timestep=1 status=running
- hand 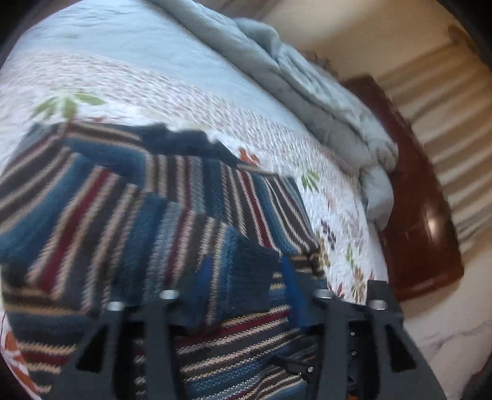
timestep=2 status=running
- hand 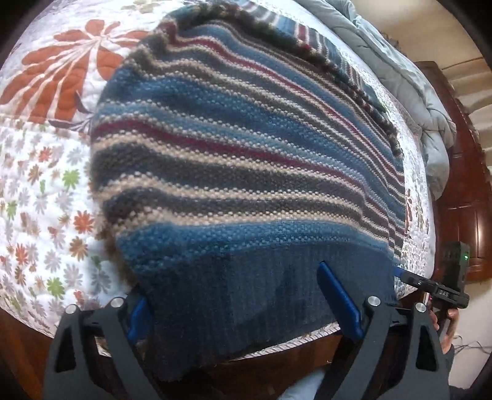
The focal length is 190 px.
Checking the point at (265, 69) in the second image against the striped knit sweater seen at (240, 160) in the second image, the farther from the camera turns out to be the point at (265, 69) in the second image.
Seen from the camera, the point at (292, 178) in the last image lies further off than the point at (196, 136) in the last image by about 0.035 m.
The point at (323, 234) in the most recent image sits 0.156 m from the camera.
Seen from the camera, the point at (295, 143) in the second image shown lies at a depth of 0.158 m.
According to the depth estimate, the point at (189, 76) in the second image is 0.113 m from the camera.
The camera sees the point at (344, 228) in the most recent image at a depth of 0.172 m.
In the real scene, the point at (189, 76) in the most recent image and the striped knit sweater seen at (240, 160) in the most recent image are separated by 0.078 m, point to point.
